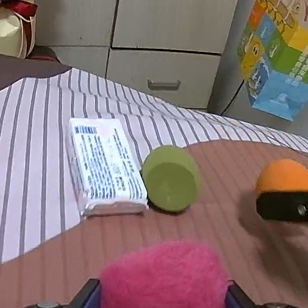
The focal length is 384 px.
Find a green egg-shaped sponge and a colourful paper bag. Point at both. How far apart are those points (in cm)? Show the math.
Green egg-shaped sponge: pixel (171, 185), depth ≈ 24.7 cm
Colourful paper bag: pixel (287, 73), depth ≈ 66.5 cm
Gap across the image ≈ 32.8 cm
Depth gap = 66.5 − 24.7 = 41.8 cm
Distance = √(gap across the image² + depth gap²) = √(32.8² + 41.8²) = 53.1 cm
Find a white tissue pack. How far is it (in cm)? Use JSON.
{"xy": [106, 168], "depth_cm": 24.5}
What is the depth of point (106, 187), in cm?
23.4
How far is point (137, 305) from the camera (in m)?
0.13
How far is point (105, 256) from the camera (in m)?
0.22
